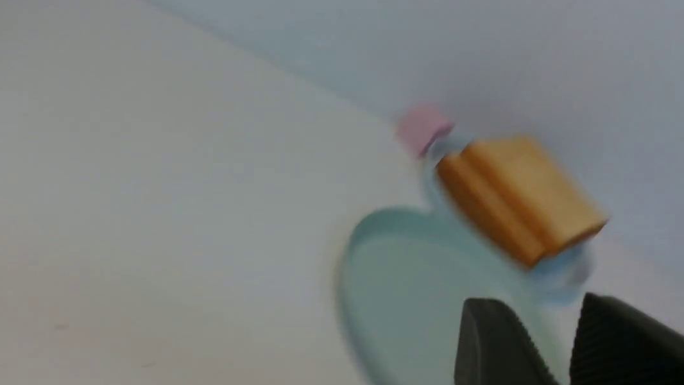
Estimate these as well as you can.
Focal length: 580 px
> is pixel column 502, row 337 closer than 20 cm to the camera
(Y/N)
Y
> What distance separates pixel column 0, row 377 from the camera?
22.0 cm
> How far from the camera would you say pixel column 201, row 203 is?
35.6 cm
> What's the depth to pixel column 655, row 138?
60.7 cm
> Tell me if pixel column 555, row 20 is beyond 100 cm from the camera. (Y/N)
N
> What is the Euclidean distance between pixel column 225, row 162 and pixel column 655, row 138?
45.2 cm
